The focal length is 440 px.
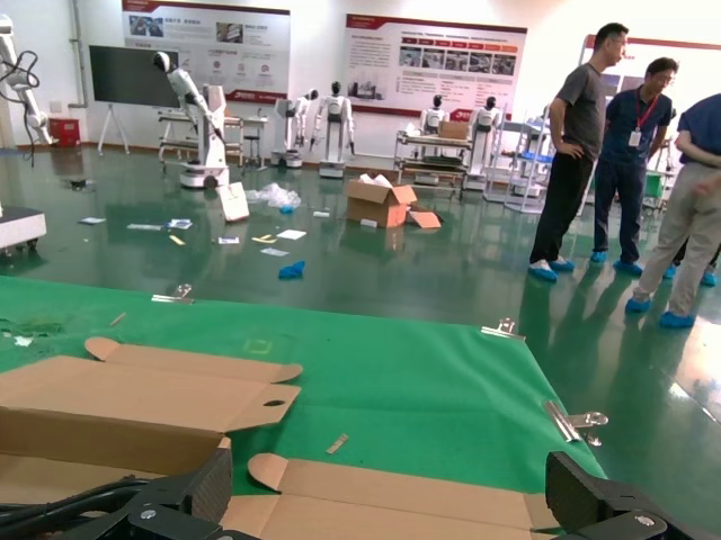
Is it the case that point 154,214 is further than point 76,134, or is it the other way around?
point 76,134

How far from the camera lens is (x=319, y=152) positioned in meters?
6.585

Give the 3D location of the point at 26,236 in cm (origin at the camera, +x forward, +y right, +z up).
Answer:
(278.6, -214.8, 23.2)

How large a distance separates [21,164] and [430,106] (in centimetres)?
538.8

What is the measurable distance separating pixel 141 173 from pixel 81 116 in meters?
1.768

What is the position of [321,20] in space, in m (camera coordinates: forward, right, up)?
(5.857, -0.551, 3.377)

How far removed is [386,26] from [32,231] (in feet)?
15.990

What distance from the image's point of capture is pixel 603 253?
3700 millimetres

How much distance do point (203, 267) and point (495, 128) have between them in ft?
14.575

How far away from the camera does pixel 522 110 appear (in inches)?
231.48

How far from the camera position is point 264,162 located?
6.586 m

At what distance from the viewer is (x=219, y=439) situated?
0.410 m

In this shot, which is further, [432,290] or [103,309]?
[432,290]

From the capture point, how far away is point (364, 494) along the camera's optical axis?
1.383 feet

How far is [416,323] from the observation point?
2.638 ft

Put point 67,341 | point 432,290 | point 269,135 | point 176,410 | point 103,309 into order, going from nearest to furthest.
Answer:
point 176,410, point 67,341, point 103,309, point 432,290, point 269,135

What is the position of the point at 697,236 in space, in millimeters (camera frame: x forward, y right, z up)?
(2483, 1906, 206)

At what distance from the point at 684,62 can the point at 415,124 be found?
10.830ft

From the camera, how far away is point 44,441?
1.391 feet

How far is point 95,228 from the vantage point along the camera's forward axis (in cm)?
355.9

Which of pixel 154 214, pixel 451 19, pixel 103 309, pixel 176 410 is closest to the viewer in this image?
pixel 176 410

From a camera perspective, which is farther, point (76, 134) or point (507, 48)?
point (76, 134)

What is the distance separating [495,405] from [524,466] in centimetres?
10.7
